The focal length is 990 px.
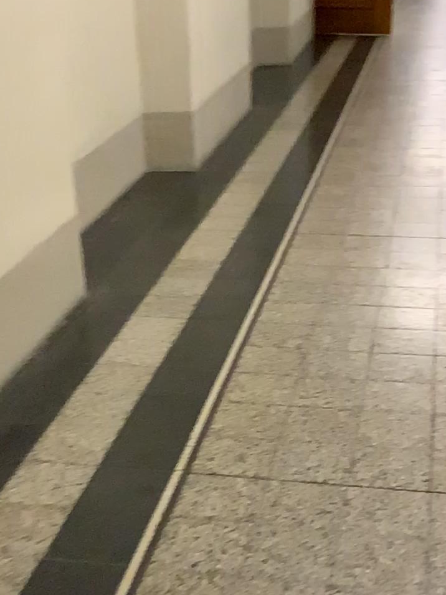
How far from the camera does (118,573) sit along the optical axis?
6.91 feet

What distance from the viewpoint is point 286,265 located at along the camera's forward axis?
3925 mm

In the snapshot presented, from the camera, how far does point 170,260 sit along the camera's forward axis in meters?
4.04

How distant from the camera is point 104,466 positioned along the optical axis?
2524mm

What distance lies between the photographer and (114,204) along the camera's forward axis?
4899 millimetres

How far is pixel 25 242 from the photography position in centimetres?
323

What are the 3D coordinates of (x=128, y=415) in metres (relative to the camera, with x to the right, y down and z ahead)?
(-0.27, 0.33, 2.78)

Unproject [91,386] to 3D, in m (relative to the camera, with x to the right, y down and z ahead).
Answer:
(-0.39, 0.27, 2.95)

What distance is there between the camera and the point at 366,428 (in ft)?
8.77

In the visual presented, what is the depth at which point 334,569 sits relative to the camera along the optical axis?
2.09 m

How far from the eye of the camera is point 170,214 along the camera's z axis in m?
4.68
